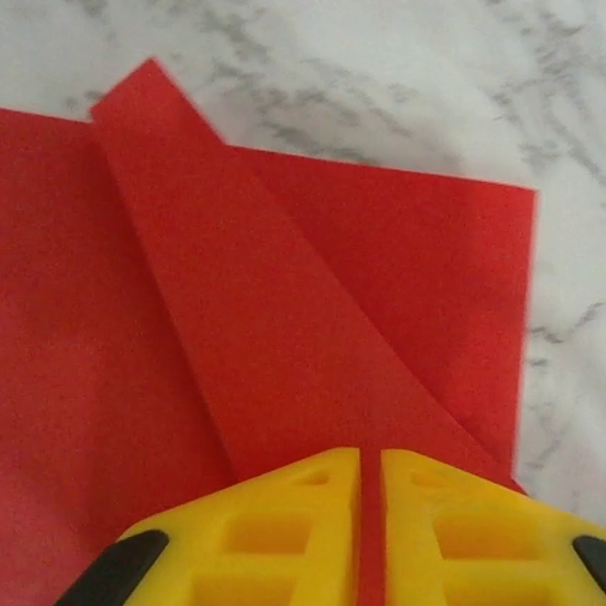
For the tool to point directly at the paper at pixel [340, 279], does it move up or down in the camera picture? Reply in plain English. For pointing at the paper at pixel [340, 279], the required shift in the wrist image is up.
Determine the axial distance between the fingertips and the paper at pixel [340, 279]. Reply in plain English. Measured along the approach axis, the fingertips are short of the paper at pixel [340, 279] by 1.3 centimetres.
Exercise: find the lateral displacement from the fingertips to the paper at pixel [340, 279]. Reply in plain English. The arm's lateral step to align the jaws with the paper at pixel [340, 279] is 0.5 centimetres to the left.
